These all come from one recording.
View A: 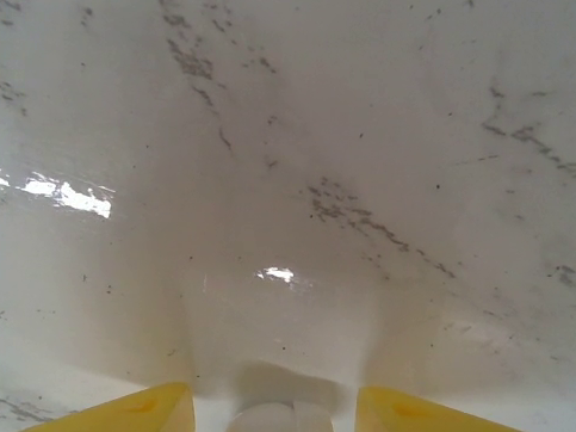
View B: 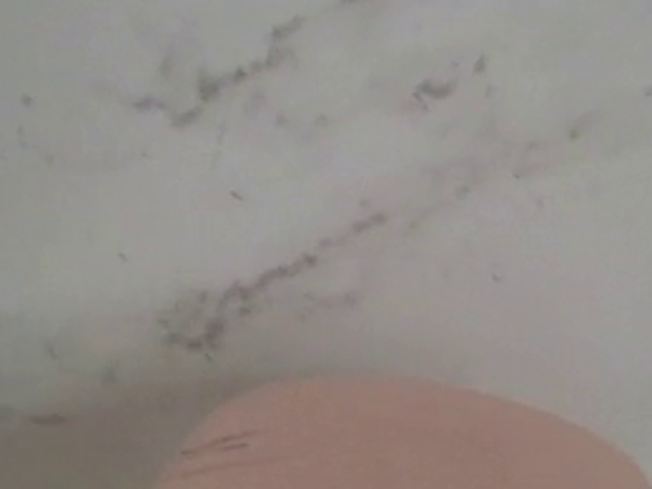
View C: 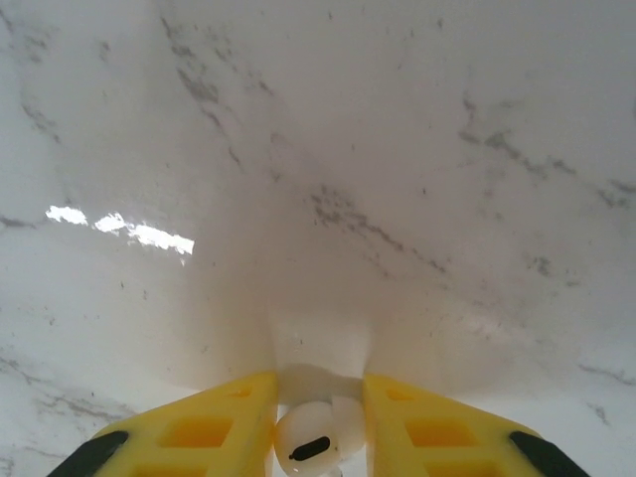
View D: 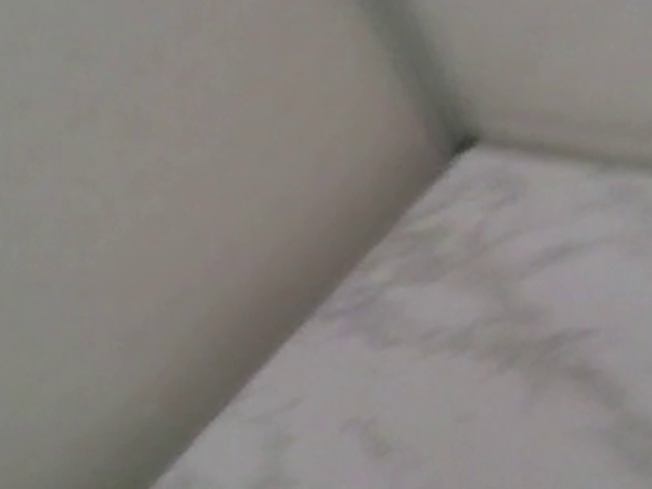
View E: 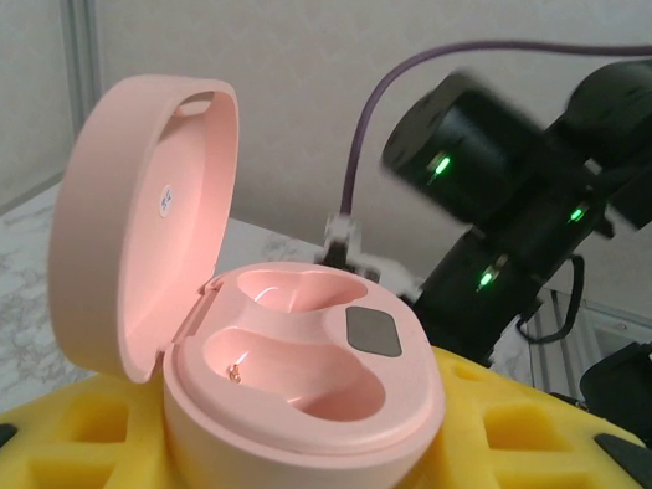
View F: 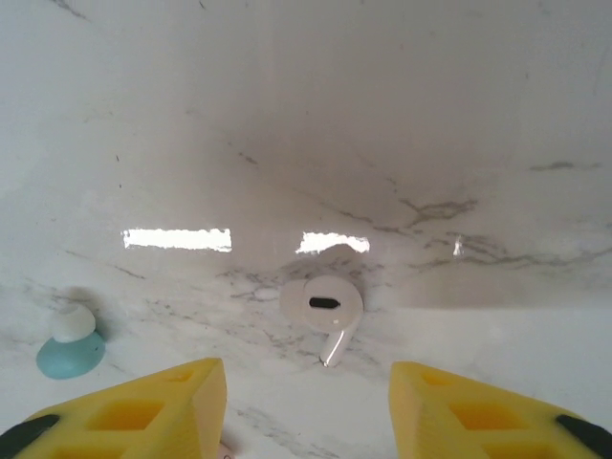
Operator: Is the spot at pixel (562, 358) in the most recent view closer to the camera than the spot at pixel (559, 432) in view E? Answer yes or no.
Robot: no
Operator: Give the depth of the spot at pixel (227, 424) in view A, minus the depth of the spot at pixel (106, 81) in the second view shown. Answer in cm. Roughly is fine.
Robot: -2
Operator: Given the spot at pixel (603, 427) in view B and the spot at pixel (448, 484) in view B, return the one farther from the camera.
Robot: spot at pixel (603, 427) in view B
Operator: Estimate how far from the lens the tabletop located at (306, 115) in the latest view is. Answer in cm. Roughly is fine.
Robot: 9
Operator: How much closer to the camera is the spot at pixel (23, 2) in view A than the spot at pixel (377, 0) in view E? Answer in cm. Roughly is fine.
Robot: 53
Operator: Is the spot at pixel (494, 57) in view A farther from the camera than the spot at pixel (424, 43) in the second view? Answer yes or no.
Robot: no
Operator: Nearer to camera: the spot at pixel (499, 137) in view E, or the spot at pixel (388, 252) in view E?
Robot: spot at pixel (499, 137) in view E
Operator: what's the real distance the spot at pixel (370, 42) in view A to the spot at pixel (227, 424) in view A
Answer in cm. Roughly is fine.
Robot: 8
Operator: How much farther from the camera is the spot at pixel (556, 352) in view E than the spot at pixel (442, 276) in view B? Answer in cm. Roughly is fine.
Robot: 50
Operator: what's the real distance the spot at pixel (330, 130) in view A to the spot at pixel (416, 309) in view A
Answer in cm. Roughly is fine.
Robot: 4
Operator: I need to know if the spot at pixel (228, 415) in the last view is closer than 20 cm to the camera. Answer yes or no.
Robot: yes
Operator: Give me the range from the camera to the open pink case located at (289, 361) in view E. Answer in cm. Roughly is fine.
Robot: 7
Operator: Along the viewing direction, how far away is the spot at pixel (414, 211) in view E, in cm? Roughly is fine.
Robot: 72
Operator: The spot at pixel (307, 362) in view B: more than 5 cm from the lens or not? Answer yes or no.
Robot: yes
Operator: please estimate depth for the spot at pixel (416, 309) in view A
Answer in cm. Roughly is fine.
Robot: 9
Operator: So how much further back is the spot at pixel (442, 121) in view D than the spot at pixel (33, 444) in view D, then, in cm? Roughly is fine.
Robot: 20
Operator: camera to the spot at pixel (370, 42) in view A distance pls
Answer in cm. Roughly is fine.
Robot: 7
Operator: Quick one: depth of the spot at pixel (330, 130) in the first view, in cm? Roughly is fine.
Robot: 7
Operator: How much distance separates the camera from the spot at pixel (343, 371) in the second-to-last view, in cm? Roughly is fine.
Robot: 7
